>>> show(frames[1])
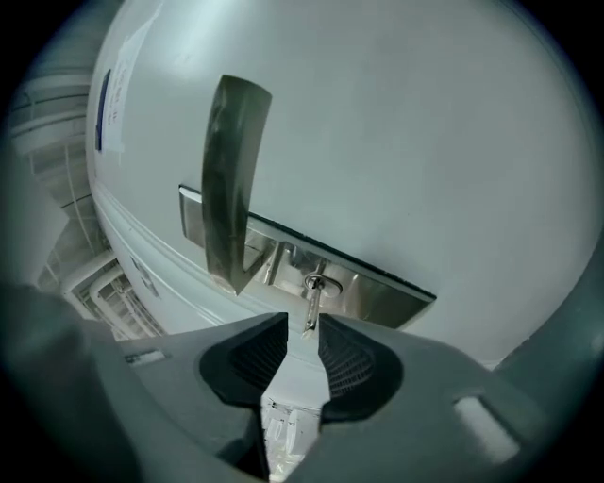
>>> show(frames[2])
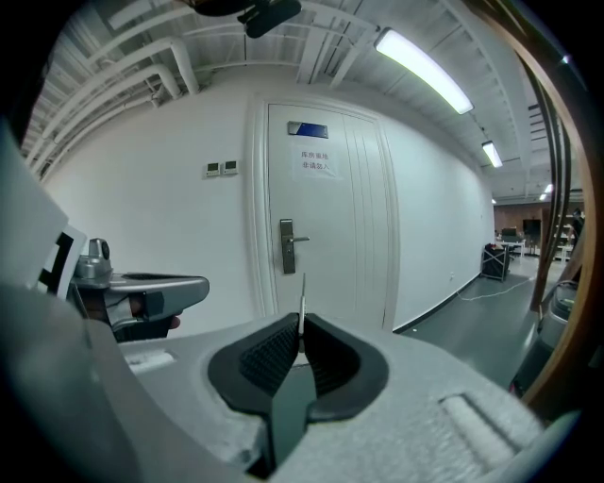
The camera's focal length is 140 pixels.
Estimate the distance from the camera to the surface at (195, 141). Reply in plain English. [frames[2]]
The range from the camera to the surface at (195, 141) is 66.7 centimetres.
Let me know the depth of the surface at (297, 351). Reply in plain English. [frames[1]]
The surface at (297, 351) sits 22.0 centimetres from the camera.
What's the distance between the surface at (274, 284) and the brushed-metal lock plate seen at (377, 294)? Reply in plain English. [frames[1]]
The distance separating the surface at (274, 284) and the brushed-metal lock plate seen at (377, 294) is roughly 11.2 centimetres.
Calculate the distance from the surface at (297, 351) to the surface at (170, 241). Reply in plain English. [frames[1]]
From the surface at (297, 351) to the surface at (170, 241) it is 30.1 centimetres.
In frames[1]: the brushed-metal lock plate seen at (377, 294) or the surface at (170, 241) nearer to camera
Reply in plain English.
Between the surface at (170, 241) and the brushed-metal lock plate seen at (377, 294), the nearer to the camera turns out to be the brushed-metal lock plate seen at (377, 294).
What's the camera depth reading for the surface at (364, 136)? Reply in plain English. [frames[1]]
Measured from the camera, the surface at (364, 136) is 8.1 centimetres away.
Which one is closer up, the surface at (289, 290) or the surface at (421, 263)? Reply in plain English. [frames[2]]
Weighing the surface at (289, 290) against the surface at (421, 263) for camera distance, the nearer is the surface at (289, 290).
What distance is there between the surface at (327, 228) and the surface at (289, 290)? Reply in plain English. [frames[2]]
The 3D distance between the surface at (327, 228) and the surface at (289, 290) comes to 44.7 centimetres.
